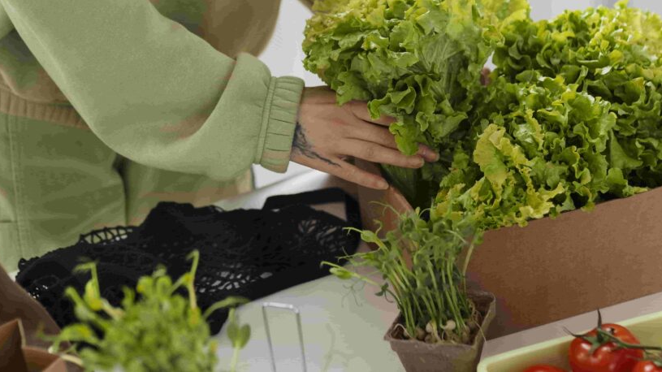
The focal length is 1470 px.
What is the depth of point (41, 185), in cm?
166.0
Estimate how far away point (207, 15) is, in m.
1.609
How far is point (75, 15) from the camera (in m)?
1.399
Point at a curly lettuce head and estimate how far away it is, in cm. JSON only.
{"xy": [590, 118], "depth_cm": 134.3}
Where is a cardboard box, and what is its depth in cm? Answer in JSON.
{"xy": [605, 248], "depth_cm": 136.1}
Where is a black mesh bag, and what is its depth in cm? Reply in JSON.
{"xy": [220, 248], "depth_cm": 143.0}
